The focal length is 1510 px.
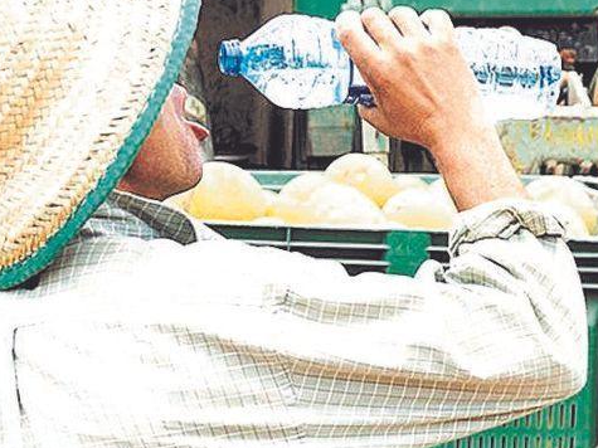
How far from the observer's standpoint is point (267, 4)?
4.65m

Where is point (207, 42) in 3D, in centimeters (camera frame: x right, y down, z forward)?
(-29, -58, 486)

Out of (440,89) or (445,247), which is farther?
(445,247)

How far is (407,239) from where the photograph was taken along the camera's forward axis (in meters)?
2.54

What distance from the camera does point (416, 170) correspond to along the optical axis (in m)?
4.66

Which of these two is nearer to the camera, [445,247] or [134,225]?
[134,225]

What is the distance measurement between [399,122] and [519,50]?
94.9 inches

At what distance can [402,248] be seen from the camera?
2539mm

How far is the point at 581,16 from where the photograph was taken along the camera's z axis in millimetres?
4829

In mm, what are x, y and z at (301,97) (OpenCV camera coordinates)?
(6, -275, 3283)

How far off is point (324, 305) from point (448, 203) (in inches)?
64.6

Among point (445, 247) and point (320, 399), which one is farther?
point (445, 247)

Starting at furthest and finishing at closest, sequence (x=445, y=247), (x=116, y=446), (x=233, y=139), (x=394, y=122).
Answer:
(x=233, y=139), (x=445, y=247), (x=394, y=122), (x=116, y=446)

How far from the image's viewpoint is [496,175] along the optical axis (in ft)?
5.60

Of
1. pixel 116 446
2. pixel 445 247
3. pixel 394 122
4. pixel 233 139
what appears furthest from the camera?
pixel 233 139

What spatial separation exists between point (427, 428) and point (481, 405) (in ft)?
0.21

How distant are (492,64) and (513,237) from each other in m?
2.37

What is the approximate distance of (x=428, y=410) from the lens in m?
1.57

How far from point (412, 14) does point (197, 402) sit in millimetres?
525

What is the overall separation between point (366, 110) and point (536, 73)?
2074 millimetres

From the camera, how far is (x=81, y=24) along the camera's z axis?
1.55 m

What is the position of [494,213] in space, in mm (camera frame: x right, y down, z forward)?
(212, -12, 1626)

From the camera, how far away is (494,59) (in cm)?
398
